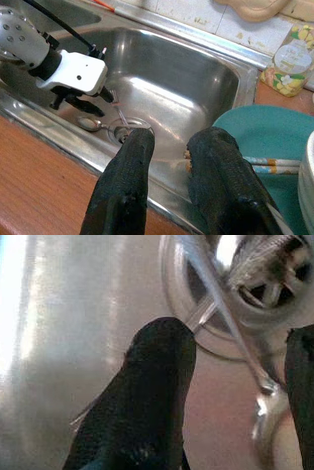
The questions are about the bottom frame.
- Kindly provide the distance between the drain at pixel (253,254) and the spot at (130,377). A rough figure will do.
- About 149 millimeters
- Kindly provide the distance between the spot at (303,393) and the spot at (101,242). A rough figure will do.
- About 194 millimeters
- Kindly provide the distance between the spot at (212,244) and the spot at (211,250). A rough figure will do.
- About 3 millimeters
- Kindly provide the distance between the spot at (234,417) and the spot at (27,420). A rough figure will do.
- About 143 millimeters
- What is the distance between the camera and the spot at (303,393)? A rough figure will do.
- About 87 millimeters
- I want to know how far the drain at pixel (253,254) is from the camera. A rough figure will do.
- About 203 millimeters
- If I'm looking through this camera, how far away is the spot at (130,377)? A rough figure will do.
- About 76 millimeters
